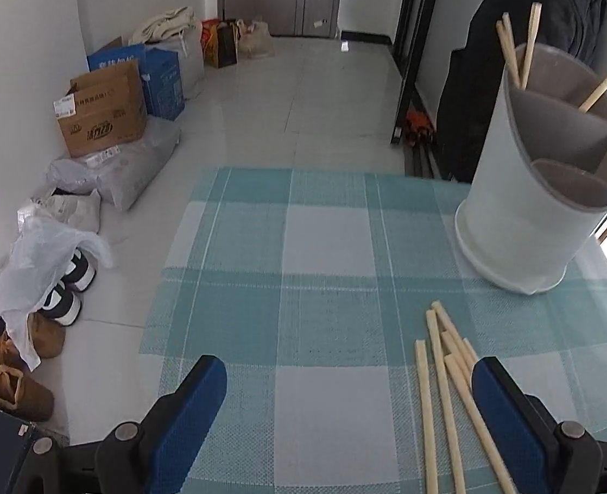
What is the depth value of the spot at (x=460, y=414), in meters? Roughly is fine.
Roughly 0.17 meters.
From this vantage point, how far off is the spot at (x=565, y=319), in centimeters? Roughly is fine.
Estimated at 22 centimeters.
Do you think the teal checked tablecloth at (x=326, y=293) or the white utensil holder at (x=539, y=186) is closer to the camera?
The white utensil holder sits closer.
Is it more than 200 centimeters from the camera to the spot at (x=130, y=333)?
No
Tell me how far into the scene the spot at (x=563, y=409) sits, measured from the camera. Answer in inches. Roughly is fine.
7 inches, roughly.
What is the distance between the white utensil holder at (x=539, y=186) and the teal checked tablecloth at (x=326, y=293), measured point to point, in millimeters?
Roughly 162 millimeters.
